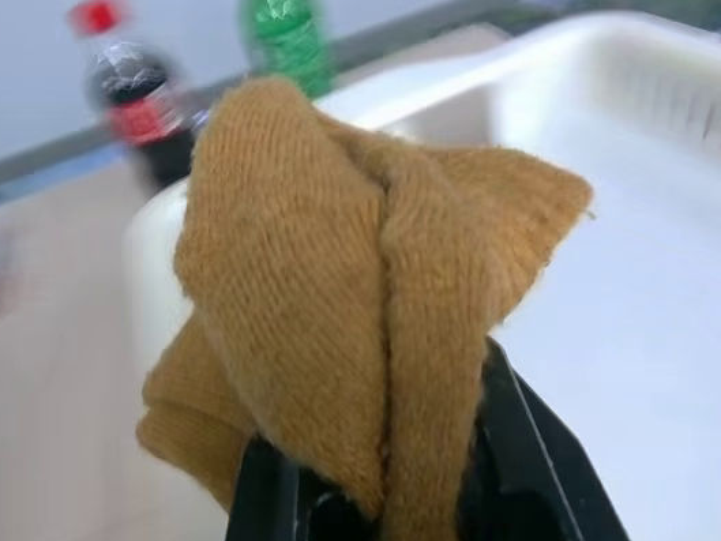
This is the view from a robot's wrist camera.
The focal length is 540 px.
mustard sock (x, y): 352,297
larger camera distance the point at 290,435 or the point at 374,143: The point at 374,143.
